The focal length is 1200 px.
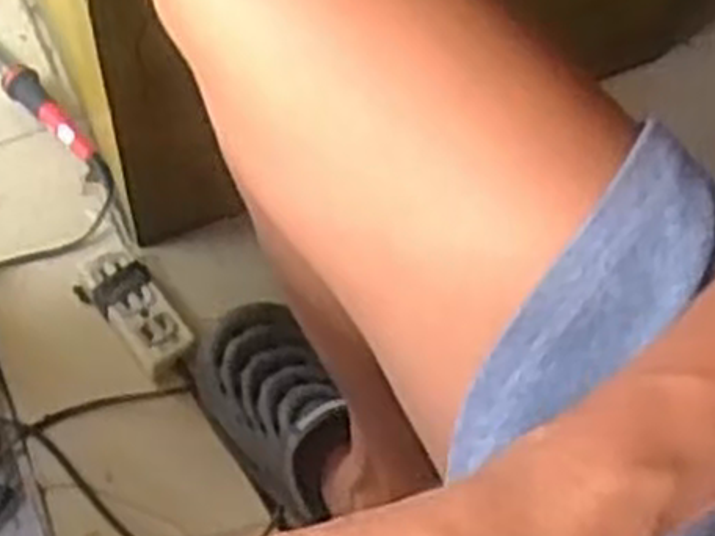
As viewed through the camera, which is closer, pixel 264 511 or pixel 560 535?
pixel 560 535

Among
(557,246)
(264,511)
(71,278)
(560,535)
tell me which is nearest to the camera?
(560,535)

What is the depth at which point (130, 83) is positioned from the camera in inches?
30.54

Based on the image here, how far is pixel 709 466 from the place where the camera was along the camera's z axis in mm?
331

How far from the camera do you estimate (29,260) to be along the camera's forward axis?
0.93 m

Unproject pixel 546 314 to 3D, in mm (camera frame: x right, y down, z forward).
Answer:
(66, 16, 435)

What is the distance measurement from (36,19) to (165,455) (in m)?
0.46

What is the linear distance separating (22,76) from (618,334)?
2.331 feet

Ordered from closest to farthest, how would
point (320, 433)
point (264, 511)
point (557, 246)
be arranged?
1. point (557, 246)
2. point (320, 433)
3. point (264, 511)

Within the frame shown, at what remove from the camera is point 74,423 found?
85.9cm

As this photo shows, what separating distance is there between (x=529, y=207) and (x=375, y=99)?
67 mm

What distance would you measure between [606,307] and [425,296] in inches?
2.55

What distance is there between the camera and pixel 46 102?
988 millimetres

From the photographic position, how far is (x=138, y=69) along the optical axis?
0.77 meters

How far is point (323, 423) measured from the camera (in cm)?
74.7

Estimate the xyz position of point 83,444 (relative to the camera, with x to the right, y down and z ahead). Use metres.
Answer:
(-0.196, 0.127, 0.849)

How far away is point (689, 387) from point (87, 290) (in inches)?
25.31

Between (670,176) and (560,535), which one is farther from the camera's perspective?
(670,176)

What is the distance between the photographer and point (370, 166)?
43.7 centimetres

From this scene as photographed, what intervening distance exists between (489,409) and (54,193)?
60.5 cm

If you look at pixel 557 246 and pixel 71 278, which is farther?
pixel 71 278

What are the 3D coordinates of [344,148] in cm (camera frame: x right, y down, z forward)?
(-0.5, -4.4, 43.7)

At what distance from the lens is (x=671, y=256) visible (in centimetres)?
43.4
